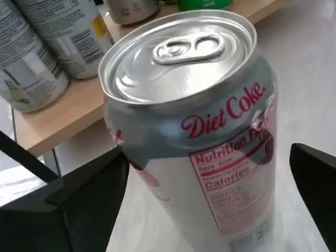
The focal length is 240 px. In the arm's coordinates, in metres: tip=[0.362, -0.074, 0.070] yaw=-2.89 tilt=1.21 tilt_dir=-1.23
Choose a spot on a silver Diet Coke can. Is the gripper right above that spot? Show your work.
Silver Diet Coke can: at (196, 125)
Where the gripper would land: (211, 158)
Offset right in the image ≈ 0.000 m
Offset up in the image ≈ -0.011 m (as if seen from straight overhead; perspective puts the point's pixel above the landing spot)
Image right, in the arm's axes = (cos(yaw), sin(yaw)) = (cos(-2.89), sin(-2.89)) = (-0.969, -0.249)
Image up, in the arm's axes = (-sin(yaw), cos(yaw)) = (0.249, -0.969)
Move = offset right × image right + offset up × image up = 0.000 × (-0.969, -0.249) + (-0.011) × (0.249, -0.969) = (-0.003, 0.011) m
Goal = tip + move = (0.362, -0.074) + (-0.003, 0.011) = (0.359, -0.063) m
Length of the move = √((-0.003)² + 0.011²) = 0.011 m
Lined up (within 0.02 m)? 0.011 < 0.02, so yes
